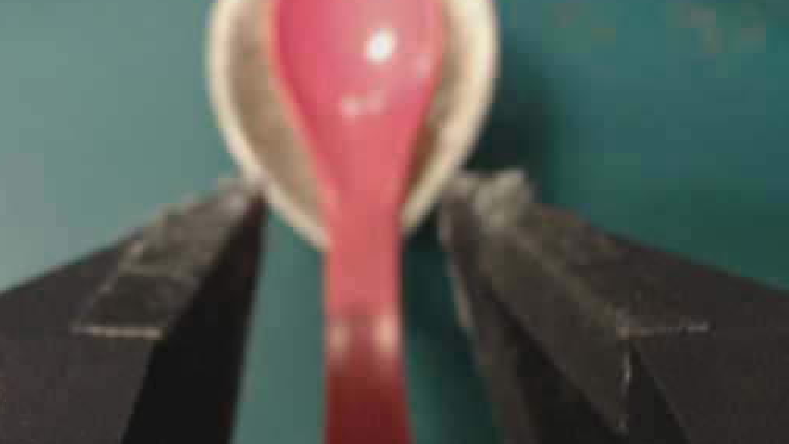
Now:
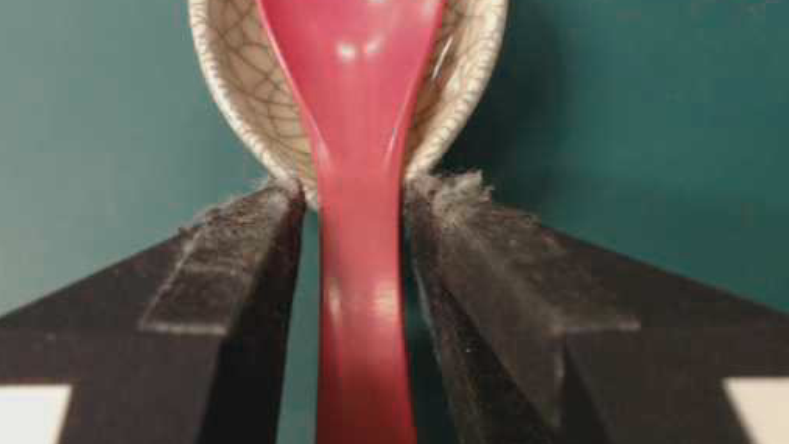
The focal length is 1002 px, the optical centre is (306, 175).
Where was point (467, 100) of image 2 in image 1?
[461, 144]
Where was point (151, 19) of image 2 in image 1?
[177, 81]
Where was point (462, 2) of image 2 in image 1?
[456, 61]
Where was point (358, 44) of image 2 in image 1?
[362, 99]
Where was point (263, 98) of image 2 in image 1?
[278, 148]
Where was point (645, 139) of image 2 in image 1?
[629, 179]
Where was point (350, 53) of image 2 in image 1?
[355, 107]
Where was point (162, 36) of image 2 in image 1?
[187, 96]
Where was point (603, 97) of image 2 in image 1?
[590, 142]
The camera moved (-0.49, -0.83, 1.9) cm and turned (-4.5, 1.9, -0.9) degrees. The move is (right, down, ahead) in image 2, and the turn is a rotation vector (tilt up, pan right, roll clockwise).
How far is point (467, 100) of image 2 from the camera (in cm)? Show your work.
In image 1: (461, 144)
Lens distortion: small
With the camera's turn undone = (461, 144) rotated by (4.5, -1.9, 0.9) degrees = (429, 67)
Shift in x = 429 - 467 = -38 px
Pixels from centre = 429 - 306 = 123 px
Depth = (focal length · move right - pixels from centre · move ahead) / shift = (1002 · (-0.49) - 123 · 1.9) / (-38) = (-490.98 - 233.7) / (-38) = -724.68 / (-38) = 19.1 cm
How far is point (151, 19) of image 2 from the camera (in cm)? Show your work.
In image 1: (177, 81)
Lens distortion: small
With the camera's turn undone = (177, 81) rotated by (4.5, -1.9, 0.9) degrees = (144, -2)
Shift in y = -2 - 19 = -21 px
Pixels from centre = -2 - 175 = -177 px
Depth = (focal length · move down - pixels from centre · move ahead) / shift = (1002 · (-0.83) - (-177) · 1.9) / (-21) = (-831.66 - (-336.3)) / (-21) = -495.36 / (-21) = 23.6 cm
